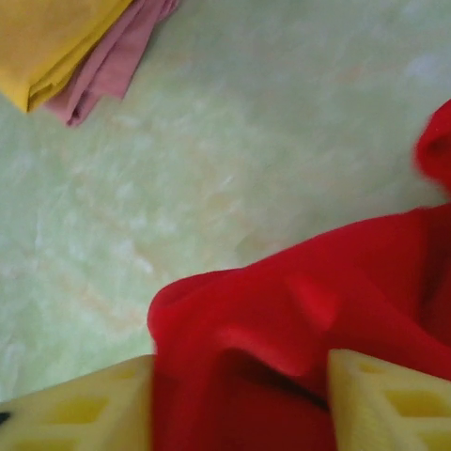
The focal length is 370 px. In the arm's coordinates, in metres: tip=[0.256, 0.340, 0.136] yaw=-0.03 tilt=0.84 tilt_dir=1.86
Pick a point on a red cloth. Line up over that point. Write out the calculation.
Red cloth: at (427, 290)
Where the gripper would land: (246, 369)
Error right in the picture ≈ 0.056 m
Error up in the picture ≈ 0.030 m
Picture right, in the arm's axes = (cos(yaw), sin(yaw)) = (cos(-0.03), sin(-0.03)) = (1.000, -0.030)
Picture up, in the arm's axes = (-sin(yaw), cos(yaw)) = (0.030, 1.000)
Move = error right * picture right + error up * picture up = 0.056 * (1.000, -0.030) + 0.030 * (0.030, 1.000) = (0.057, 0.028) m
New position = tip + move = (0.256, 0.340) + (0.057, 0.028) = (0.313, 0.368) m
Length of the move = sqrt(0.057^2 + 0.028^2) = 0.064 m
Lined up before moving (within 0.02 m)? 0.064 >= 0.02, so no
